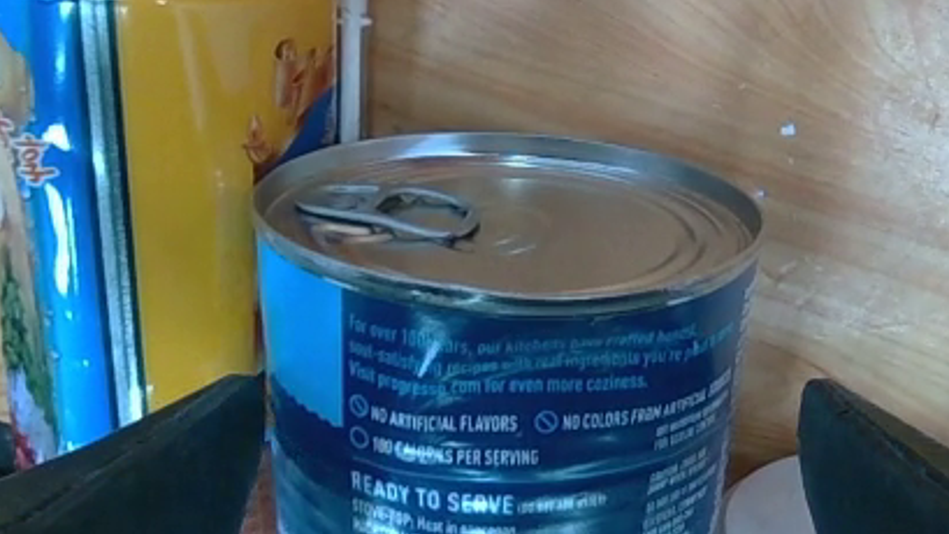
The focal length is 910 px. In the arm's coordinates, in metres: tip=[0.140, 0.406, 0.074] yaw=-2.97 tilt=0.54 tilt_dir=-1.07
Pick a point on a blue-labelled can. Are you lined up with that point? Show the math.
Blue-labelled can: pixel (504, 481)
Going straight down, the gripper lands at: (527, 405)
Offset right in the image ~ 0.002 m
Offset up in the image ~ 0.000 m
Image right, in the arm's axes = (cos(yaw), sin(yaw)) = (cos(-2.97), sin(-2.97)) = (-0.985, -0.171)
Image up, in the arm's axes = (-sin(yaw), cos(yaw)) = (0.171, -0.985)
Move = offset right * image right + offset up * image up = 0.002 * (-0.985, -0.171) + 0.000 * (0.171, -0.985) = (-0.002, 0.000) m
Target = tip + move = (0.140, 0.406) + (-0.002, 0.000) = (0.138, 0.406) m
Distance to move = sqrt((-0.002)**2 + 0.000**2) = 0.002 m
Lined up (within 0.02 m)? 0.002 < 0.02, so yes
